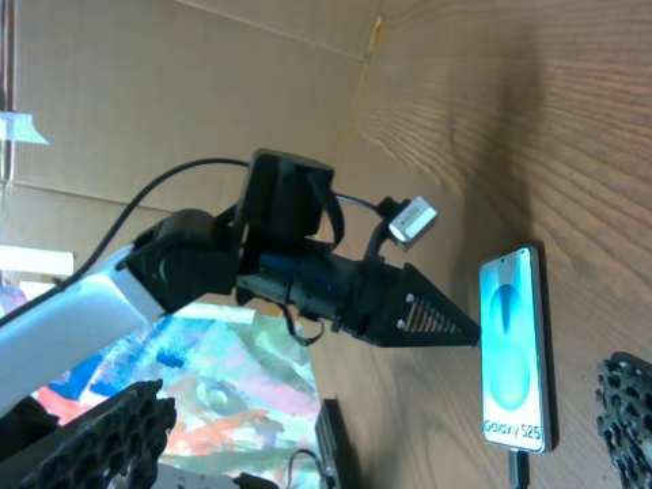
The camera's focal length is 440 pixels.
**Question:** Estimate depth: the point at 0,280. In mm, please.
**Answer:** Roughly 918 millimeters from the viewpoint.

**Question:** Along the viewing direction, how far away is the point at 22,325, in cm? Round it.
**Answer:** Around 34 centimeters.

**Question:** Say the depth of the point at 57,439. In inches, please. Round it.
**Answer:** I'd say 3 inches.

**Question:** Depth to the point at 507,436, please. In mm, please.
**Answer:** 307 millimeters.

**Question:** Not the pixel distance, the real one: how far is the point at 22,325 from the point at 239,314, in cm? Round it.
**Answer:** About 71 centimeters.

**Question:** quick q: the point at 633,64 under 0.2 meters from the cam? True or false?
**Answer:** False.

